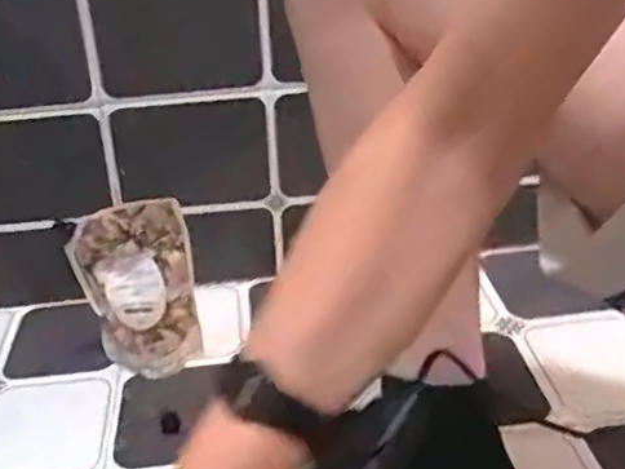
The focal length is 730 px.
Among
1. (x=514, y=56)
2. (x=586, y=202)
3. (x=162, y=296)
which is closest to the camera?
(x=514, y=56)

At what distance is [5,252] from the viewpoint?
36.18 inches

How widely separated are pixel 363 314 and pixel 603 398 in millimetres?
503

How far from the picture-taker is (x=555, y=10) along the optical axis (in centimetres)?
32.5

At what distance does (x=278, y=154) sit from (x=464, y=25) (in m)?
0.55

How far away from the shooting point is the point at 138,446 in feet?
2.41

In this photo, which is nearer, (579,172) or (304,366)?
(304,366)

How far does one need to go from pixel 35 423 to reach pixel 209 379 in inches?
7.51

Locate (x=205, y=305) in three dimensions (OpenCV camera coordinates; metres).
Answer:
(-0.140, 0.092, 0.950)

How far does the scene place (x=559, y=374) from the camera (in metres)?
0.81

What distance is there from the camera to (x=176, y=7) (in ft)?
2.65

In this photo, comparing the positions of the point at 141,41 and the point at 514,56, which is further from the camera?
the point at 141,41

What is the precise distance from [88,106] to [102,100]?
18mm

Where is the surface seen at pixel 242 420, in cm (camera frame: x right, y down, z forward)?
(-3.4, 8.8, 34.9)

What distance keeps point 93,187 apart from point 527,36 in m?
0.69

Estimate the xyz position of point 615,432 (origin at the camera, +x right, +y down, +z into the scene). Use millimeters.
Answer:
(280, 183, 729)

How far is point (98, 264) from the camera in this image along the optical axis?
30.02 inches

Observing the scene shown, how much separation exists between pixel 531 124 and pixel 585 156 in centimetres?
12.2

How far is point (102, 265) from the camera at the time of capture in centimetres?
76.3

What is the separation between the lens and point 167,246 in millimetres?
755

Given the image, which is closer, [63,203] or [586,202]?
[586,202]

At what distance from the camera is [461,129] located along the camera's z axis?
347mm

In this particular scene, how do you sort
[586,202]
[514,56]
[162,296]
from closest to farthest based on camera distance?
[514,56] < [586,202] < [162,296]
